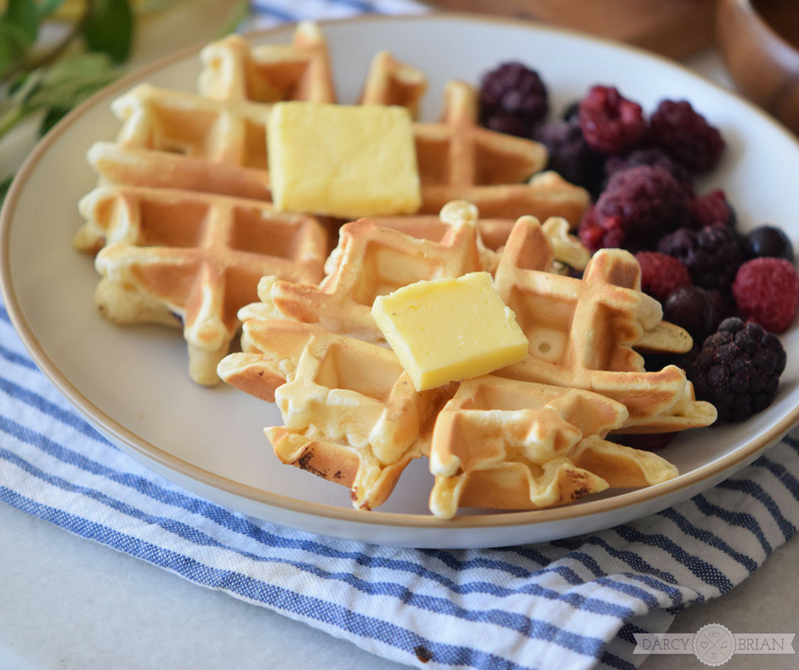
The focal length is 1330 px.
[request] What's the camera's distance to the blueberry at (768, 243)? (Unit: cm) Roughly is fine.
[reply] 32 cm.
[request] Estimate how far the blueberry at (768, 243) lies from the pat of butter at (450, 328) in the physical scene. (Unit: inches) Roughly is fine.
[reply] 4 in.
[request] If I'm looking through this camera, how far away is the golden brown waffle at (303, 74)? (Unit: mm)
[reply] 360 mm.
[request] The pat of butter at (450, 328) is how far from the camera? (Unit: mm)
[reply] 269 mm.
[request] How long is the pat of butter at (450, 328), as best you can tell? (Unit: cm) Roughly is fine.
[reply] 3 cm.
